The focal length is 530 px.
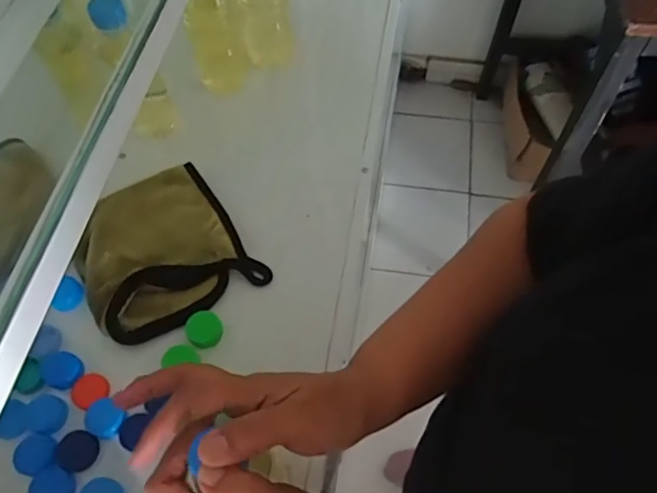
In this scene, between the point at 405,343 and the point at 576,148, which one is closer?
the point at 405,343

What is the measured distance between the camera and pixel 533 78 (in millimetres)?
1427

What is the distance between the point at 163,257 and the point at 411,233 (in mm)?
1010

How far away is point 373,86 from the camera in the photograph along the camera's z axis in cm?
103.1

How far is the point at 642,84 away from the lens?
1.198m

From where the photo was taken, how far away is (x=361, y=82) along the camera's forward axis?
101.2 centimetres

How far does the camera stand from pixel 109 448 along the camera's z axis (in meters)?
0.451

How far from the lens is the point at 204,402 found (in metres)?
0.306

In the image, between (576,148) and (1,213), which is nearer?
(1,213)

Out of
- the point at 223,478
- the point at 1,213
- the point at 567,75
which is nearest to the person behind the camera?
the point at 223,478

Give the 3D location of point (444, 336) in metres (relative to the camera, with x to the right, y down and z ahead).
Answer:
(0.081, 0.063, 0.372)

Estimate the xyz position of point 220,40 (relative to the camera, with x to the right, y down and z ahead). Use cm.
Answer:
(-11.7, -22.5, 58.1)

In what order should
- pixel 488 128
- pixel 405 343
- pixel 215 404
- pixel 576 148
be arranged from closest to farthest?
pixel 215 404, pixel 405 343, pixel 576 148, pixel 488 128

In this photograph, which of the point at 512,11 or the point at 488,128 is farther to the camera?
the point at 488,128

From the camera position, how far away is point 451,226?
1.477 meters

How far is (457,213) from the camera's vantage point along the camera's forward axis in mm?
1494

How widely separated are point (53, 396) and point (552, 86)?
1363 mm

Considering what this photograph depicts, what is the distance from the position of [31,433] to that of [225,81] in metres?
0.417

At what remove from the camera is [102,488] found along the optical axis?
422mm

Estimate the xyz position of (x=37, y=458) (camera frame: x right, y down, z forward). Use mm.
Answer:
(-240, 175, 440)

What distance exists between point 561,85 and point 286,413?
1352 mm

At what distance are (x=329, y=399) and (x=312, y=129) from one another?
799mm

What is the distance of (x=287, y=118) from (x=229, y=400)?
78.7 centimetres
